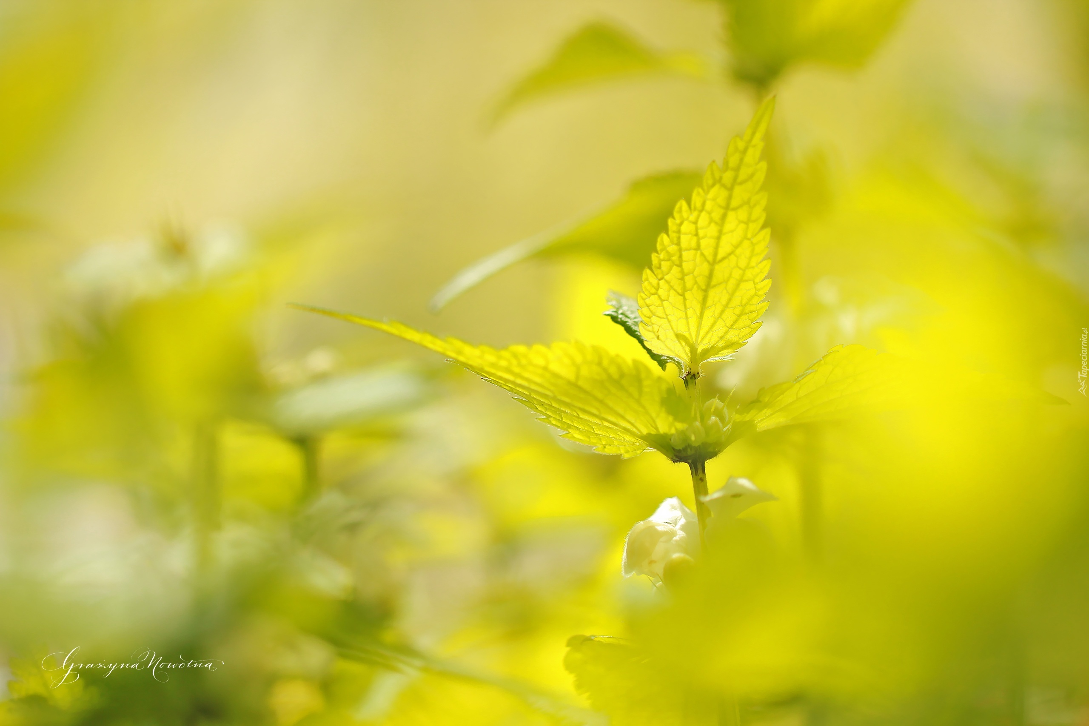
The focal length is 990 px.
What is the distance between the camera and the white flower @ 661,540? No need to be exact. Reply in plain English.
Roughly 5 inches.
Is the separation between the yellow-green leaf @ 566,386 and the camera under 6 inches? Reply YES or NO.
YES
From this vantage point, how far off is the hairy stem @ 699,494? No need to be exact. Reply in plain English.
Roughly 5 inches.
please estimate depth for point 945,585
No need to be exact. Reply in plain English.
I'd estimate 4 inches.
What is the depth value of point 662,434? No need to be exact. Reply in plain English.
Approximately 5 inches.
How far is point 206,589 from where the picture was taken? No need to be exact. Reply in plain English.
Somewhere near 8 inches.
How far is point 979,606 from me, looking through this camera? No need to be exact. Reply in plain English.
Maybe 4 inches.
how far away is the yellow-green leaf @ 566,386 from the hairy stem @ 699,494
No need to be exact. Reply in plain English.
1 inch or so.
